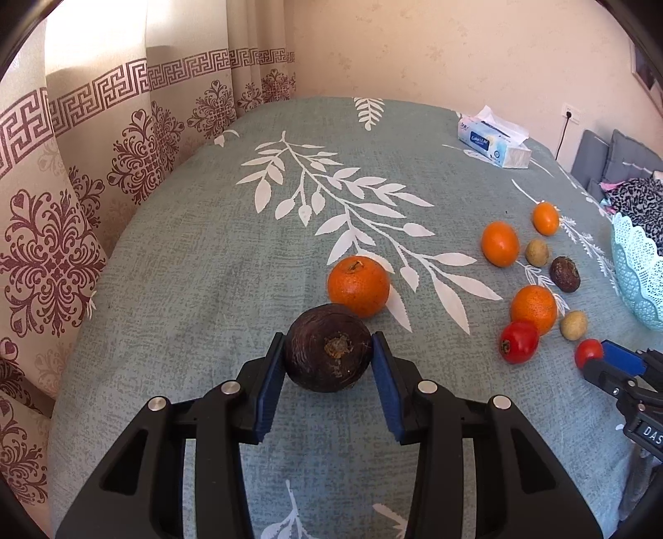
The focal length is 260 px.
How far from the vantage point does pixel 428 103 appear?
36.21 inches

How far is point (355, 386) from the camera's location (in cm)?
12.9

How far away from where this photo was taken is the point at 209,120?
41.3 cm

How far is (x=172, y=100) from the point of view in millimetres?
323

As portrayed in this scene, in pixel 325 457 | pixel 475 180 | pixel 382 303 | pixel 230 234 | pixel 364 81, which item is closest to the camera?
pixel 325 457

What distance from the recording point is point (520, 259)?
7.80 inches

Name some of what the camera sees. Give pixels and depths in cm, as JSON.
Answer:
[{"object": "orange", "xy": [359, 285], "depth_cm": 14.3}, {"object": "dark fruit", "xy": [327, 351], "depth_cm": 10.5}, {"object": "worktop", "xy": [206, 249], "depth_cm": 19.1}]

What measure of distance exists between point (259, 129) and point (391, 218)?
0.31 m

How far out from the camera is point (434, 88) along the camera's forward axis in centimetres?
86.0

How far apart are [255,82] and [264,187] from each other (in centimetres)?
47.7

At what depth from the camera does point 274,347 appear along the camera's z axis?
4.03 inches

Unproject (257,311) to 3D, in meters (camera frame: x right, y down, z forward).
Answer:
(-0.046, 0.024, 0.160)

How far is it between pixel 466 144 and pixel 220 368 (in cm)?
50.3

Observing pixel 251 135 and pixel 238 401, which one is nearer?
pixel 238 401

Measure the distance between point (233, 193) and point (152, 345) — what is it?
17.3 cm

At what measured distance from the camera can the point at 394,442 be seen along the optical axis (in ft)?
0.35

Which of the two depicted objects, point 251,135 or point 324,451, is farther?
point 251,135

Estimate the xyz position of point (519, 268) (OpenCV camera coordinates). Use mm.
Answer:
(179, -6, 191)
